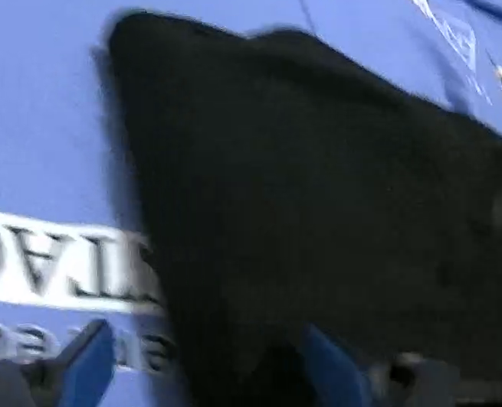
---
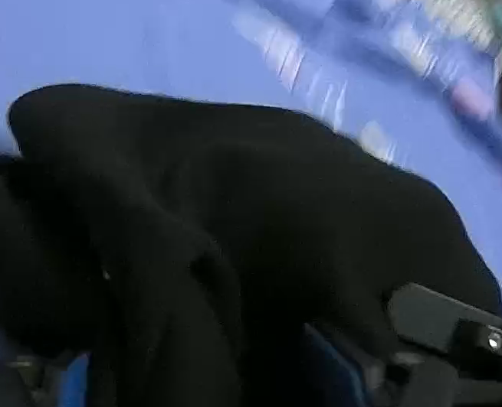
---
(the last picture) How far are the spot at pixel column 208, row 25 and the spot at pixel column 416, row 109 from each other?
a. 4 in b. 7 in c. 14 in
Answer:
c
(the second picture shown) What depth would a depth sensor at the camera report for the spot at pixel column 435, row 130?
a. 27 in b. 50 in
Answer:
a
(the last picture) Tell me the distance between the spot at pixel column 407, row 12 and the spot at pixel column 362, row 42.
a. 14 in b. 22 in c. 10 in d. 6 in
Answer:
d
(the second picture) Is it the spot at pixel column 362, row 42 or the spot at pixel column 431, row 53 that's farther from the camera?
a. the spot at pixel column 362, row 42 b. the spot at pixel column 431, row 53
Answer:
b
